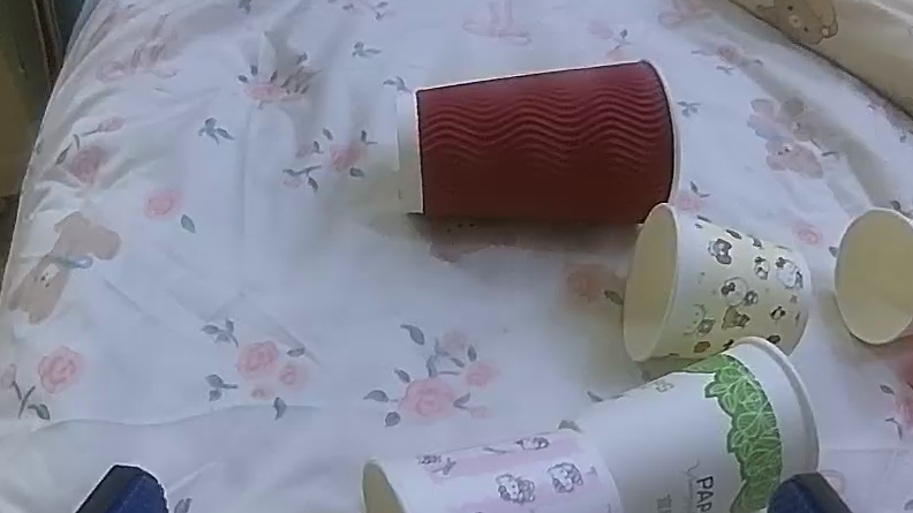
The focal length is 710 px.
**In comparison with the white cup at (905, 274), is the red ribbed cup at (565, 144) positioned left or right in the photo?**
left

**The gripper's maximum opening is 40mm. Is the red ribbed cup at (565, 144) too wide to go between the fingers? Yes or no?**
yes

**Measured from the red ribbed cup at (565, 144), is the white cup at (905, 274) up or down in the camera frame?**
down

